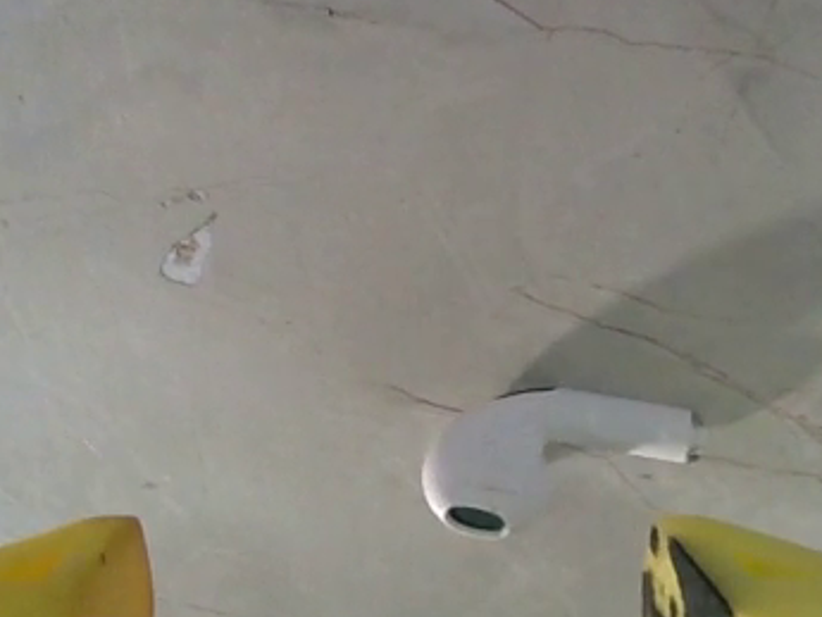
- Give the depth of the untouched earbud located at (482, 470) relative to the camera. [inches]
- The camera is 4.4 in from the untouched earbud.
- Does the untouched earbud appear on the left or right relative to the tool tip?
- I'm going with right.
